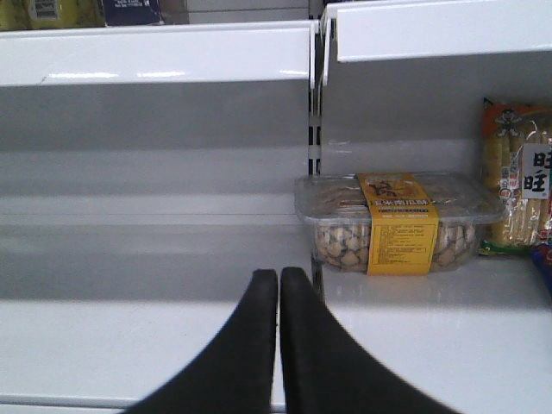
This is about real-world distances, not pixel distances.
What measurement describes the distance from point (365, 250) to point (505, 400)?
204mm

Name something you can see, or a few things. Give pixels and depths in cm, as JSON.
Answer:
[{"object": "tub", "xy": [397, 222], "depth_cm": 47.1}]

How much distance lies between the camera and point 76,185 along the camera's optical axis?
680 mm

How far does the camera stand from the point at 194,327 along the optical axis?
1.493ft

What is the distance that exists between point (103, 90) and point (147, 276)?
27.5 centimetres

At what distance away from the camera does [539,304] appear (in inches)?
18.05

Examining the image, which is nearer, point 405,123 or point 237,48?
point 237,48

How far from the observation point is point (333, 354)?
0.073 metres

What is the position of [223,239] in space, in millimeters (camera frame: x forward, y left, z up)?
(638, 79, -68)

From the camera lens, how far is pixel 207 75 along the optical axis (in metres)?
0.237

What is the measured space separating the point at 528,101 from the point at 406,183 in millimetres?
197

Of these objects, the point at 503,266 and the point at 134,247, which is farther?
the point at 134,247

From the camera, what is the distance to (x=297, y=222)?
2.181ft

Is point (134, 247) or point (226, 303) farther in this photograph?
point (134, 247)

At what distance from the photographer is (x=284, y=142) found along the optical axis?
620mm

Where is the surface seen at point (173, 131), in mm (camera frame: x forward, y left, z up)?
(628, 152, 94)

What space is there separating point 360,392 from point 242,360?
2.0 cm

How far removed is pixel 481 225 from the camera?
0.492 metres
